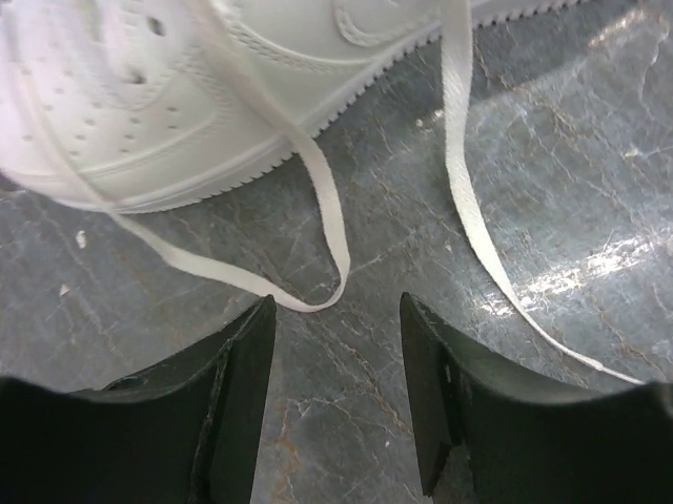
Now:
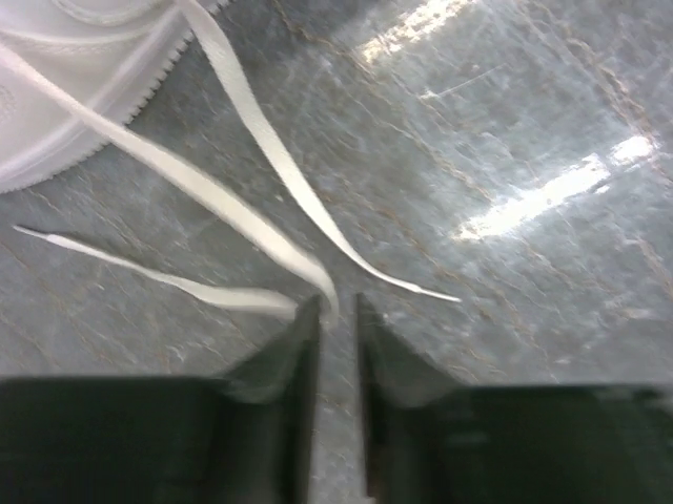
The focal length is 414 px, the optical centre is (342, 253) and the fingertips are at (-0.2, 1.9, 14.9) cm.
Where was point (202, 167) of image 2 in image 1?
[365, 206]
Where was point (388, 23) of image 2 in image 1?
[596, 77]
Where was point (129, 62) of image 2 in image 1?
[341, 88]
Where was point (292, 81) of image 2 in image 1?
[482, 127]
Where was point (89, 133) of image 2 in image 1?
[271, 155]
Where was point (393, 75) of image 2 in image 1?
[595, 129]
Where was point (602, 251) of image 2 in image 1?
out of view
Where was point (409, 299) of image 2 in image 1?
[584, 375]
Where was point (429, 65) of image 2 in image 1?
[638, 123]
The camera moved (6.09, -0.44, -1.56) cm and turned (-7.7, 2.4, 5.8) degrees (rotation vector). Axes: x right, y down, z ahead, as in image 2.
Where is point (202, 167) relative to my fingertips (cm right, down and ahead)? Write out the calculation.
In image 1: (365, 206)
Lens distortion: small
With the camera's turn undone = (365, 206) rotated by (7.7, -2.4, -5.8) degrees = (340, 147)
Parallax in x = 340 - 202 = 138 px
Pixels from centre = 340 - 342 = -2 px
Depth = (focal length × move right - pixels from centre × move ahead) / parallax = (414 × 6.09 - (-2) × (-1.56)) / 138 = (2521.26 - 3.12) / 138 = 2518.14 / 138 = 18.2 cm
Right of the camera = (x - centre x) × depth / focal length = (202 - 342) × 18.2 / 414 = -6.2 cm
Down from the camera = (y - centre y) × depth / focal length = (167 - 253) × 18.2 / 414 = -3.8 cm
Offset = (right, down, depth) - fingertips = (-6.2, -3.8, 18.2) - (-0.2, 1.9, 14.9) = (-6.0, -5.7, 3.3) cm
Is that point where the fingertips would close? no
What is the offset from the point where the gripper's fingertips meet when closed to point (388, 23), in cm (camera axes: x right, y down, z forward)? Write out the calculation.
In image 1: (596, 77)
Lens distortion: small
With the camera's turn undone = (596, 77) rotated by (7.7, -2.4, -5.8) degrees = (568, -14)
Parallax in x = 568 - 388 = 180 px
Pixels from centre = 568 - 342 = 226 px
Depth = (focal length × move right - pixels from centre × move ahead) / parallax = (414 × 6.09 - 226 × (-1.56)) / 180 = (2521.26 - (-352.56)) / 180 = 2873.82 / 180 = 16.0 cm
Right of the camera = (x - centre x) × depth / focal length = (388 - 342) × 16.0 / 414 = 1.8 cm
Down from the camera = (y - centre y) × depth / focal length = (23 - 253) × 16.0 / 414 = -8.9 cm
Offset = (right, down, depth) - fingertips = (1.8, -8.9, 16.0) - (-0.2, 1.9, 14.9) = (2.0, -10.8, 1.1) cm
Is that point where the fingertips would close? no
